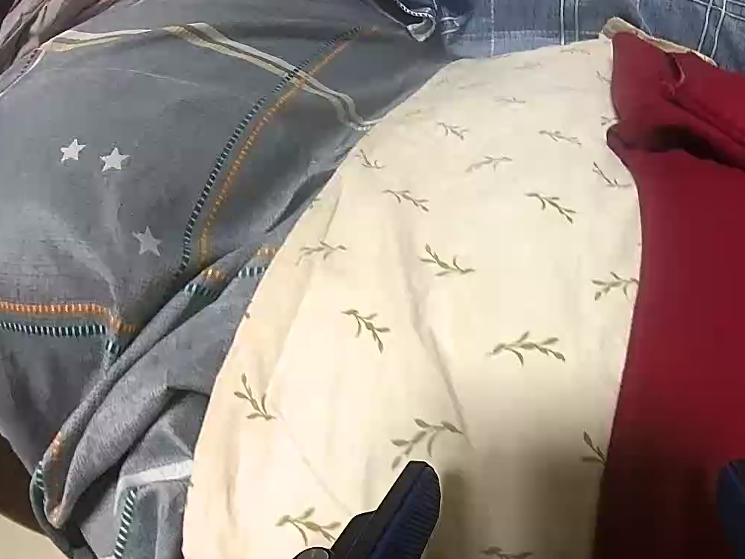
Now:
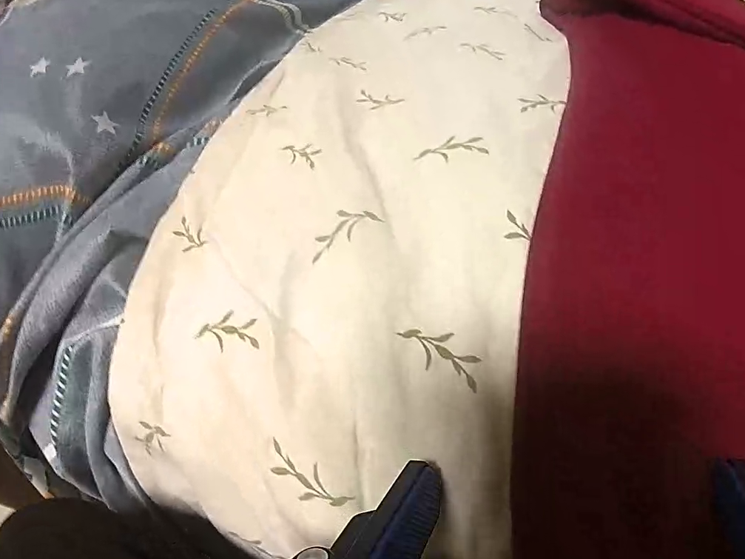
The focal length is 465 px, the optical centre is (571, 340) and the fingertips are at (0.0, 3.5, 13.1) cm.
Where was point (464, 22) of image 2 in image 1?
[530, 151]
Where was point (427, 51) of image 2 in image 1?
[492, 186]
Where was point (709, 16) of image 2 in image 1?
out of view
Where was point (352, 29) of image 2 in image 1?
[411, 141]
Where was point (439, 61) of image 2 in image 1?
[504, 201]
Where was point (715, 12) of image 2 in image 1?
out of view
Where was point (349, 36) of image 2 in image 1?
[408, 150]
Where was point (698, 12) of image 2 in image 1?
out of view
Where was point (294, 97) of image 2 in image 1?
[352, 233]
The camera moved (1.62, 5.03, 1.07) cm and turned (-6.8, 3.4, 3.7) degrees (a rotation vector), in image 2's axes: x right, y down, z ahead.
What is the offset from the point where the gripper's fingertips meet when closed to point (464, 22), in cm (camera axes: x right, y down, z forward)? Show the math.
Same point in image 1: (530, 151)
Lens distortion: too large to triangulate
Depth by eye ≈ 20.7 cm
Right of the camera ≈ -5.9 cm
Down from the camera ≈ -17.5 cm
Offset = (right, down, depth) - fingertips = (-5.9, -17.5, 20.7) - (0.0, 3.5, 13.1) = (-5.9, -21.0, 7.6) cm
If I closed now, would that point be between the fingertips? no
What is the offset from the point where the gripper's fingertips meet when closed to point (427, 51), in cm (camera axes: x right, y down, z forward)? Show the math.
Same point in image 1: (492, 186)
Lens distortion: too large to triangulate
Depth by eye ≈ 18.6 cm
Right of the camera ≈ -7.0 cm
Down from the camera ≈ -14.0 cm
Offset = (right, down, depth) - fingertips = (-7.0, -14.0, 18.6) - (0.0, 3.5, 13.1) = (-7.0, -17.5, 5.5) cm
If I closed now, would that point be between the fingertips? no
